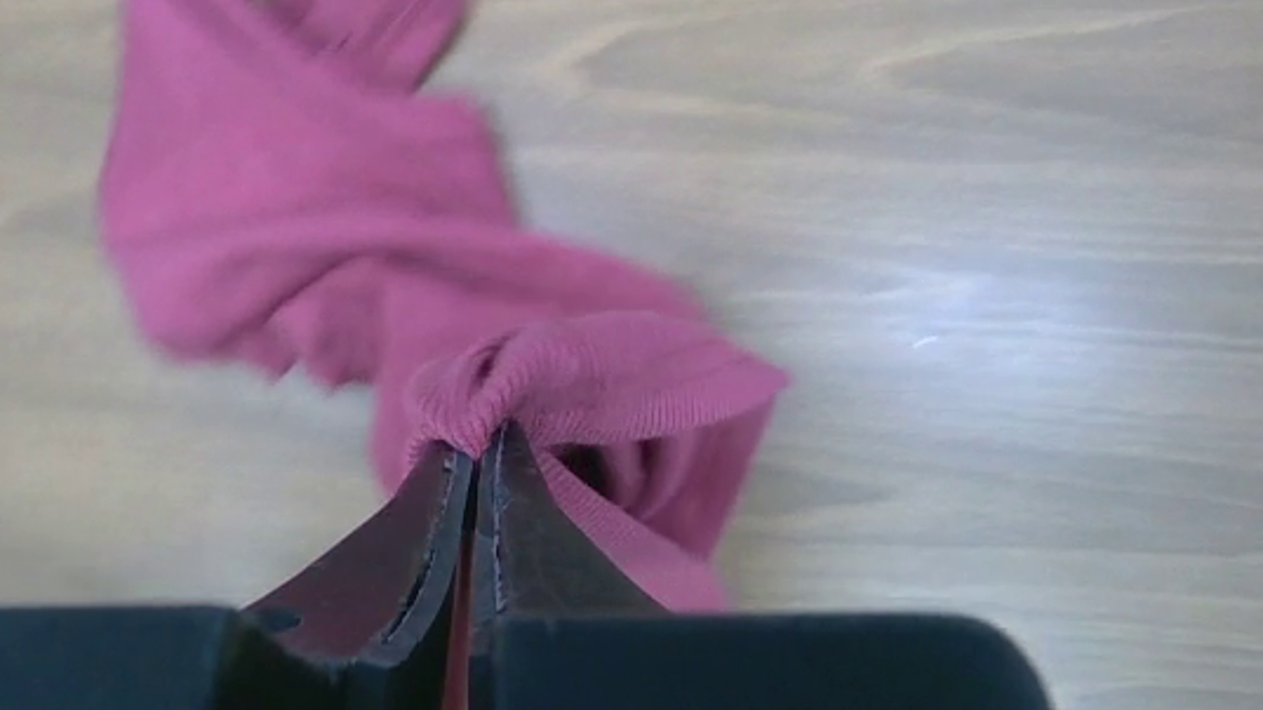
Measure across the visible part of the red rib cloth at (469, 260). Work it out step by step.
Real span ≈ 28.3 cm
Opposite edges: (122, 4), (747, 465)
Span in pixels = √((747 - 122)² + (465 - 4)²) = 777 px
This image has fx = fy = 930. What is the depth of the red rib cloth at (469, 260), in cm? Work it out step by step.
Depth = focal length × real span / span in pixels = 930 × 28.3 / 777 = 33.9 cm
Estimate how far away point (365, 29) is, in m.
0.34
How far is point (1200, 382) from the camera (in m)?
0.30
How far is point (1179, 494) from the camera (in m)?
0.30
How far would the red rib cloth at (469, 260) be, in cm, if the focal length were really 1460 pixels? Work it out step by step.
Depth = focal length × real span / span in pixels = 1460 × 28.3 / 777 = 53.2 cm
